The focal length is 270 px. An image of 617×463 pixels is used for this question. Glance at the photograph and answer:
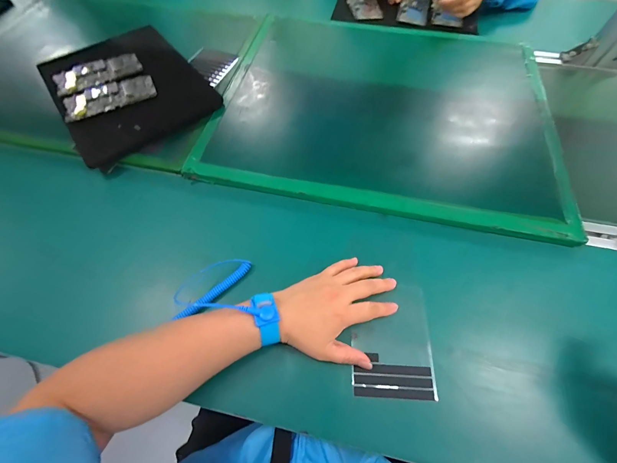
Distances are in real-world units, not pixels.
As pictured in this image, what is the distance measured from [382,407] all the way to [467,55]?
103.8 centimetres

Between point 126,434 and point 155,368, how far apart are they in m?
0.480

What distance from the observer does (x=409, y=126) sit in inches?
41.95

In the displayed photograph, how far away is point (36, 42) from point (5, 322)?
0.786 meters

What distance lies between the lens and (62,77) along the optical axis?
0.479 metres

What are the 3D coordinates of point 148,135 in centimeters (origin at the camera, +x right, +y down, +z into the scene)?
(-27.3, -16.3, 46.5)

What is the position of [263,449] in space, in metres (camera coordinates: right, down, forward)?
(-0.054, 0.262, 0.329)

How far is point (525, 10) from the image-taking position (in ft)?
2.105

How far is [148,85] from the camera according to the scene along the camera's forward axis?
1.586ft

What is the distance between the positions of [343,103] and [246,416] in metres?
1.012

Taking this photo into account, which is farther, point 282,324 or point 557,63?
point 557,63

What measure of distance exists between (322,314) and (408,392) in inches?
5.36

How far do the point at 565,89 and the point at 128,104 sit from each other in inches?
34.46

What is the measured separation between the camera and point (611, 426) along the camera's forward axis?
0.965 feet

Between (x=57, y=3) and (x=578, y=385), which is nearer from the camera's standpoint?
(x=578, y=385)

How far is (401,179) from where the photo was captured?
46.33 inches

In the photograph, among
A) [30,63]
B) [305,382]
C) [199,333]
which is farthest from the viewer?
[30,63]

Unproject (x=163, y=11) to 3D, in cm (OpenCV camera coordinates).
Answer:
(-46.1, -69.6, 86.7)

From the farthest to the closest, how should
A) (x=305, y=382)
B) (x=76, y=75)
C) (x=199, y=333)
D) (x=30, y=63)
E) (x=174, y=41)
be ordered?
(x=174, y=41)
(x=30, y=63)
(x=76, y=75)
(x=305, y=382)
(x=199, y=333)

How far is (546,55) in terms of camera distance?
58.6 cm

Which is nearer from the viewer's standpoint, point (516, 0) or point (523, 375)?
point (523, 375)

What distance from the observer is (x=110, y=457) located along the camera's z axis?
0.556 metres

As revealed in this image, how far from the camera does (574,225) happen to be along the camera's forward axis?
380mm
